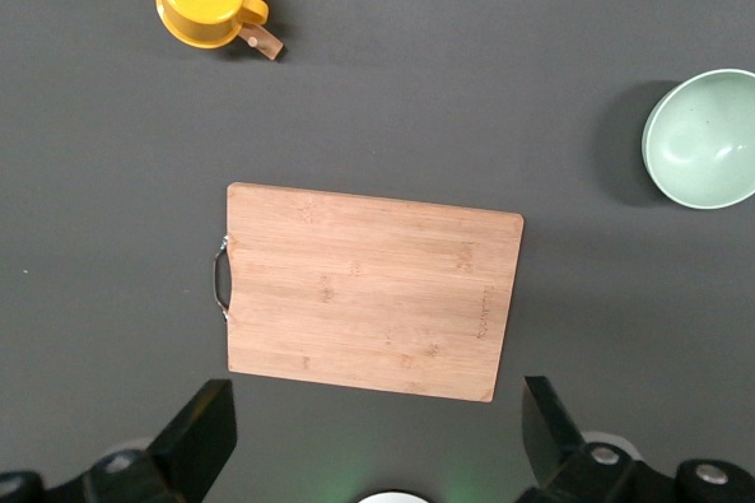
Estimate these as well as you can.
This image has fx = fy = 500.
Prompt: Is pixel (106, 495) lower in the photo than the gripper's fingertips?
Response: Yes

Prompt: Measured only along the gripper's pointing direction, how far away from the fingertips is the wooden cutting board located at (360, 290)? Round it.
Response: ~41 cm

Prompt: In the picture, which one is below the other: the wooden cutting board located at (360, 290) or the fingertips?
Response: The fingertips

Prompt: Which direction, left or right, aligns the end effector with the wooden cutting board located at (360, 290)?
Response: Left

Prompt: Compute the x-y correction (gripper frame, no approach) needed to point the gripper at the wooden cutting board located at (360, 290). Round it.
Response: Left 5 cm and down 5 cm

